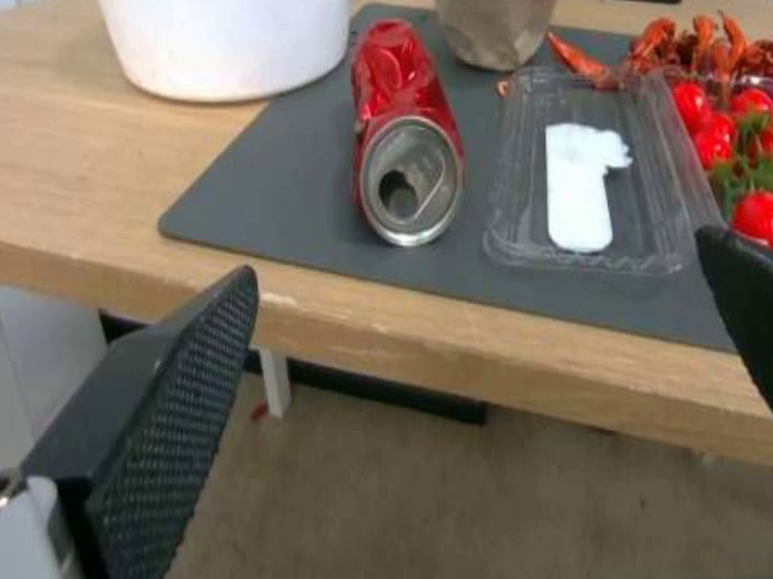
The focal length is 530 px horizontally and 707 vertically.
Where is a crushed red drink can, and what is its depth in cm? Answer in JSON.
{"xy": [409, 165], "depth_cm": 27.2}
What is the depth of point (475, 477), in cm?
108.1
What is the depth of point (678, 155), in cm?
30.7
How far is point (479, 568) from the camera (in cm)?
95.1
